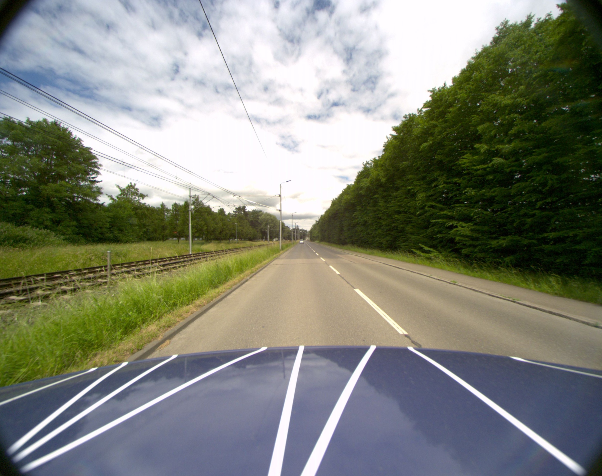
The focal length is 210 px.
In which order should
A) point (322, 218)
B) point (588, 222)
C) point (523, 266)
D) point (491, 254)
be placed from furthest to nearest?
point (322, 218) > point (491, 254) > point (523, 266) > point (588, 222)

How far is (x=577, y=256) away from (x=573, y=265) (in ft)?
1.90

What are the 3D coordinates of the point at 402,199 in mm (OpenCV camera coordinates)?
(9274, -3771, 19458)

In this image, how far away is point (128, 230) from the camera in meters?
37.5

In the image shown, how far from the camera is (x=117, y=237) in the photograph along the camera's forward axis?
34123 mm

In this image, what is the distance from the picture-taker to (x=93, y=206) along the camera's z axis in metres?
29.6

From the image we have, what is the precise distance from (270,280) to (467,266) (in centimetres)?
1077

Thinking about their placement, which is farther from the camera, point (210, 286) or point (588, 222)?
point (588, 222)

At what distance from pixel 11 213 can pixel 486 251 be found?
46646mm

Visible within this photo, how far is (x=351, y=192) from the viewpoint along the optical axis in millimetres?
35906

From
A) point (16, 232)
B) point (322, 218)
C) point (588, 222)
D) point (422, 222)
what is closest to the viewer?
point (588, 222)

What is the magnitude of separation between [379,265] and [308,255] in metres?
9.52

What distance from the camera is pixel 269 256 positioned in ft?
59.6

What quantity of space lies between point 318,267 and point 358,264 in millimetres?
3192

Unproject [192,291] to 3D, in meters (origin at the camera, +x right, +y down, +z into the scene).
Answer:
(-2.80, 1.29, 5.37)

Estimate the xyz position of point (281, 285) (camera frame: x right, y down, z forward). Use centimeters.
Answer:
(-78, 167, 788)

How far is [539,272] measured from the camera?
31.2ft

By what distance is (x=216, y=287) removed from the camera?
6998mm

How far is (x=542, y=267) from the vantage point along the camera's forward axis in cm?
901

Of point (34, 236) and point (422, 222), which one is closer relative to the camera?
point (422, 222)

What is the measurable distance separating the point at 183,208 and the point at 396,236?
128 feet

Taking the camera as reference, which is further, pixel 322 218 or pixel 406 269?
pixel 322 218

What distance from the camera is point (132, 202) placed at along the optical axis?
43313 mm
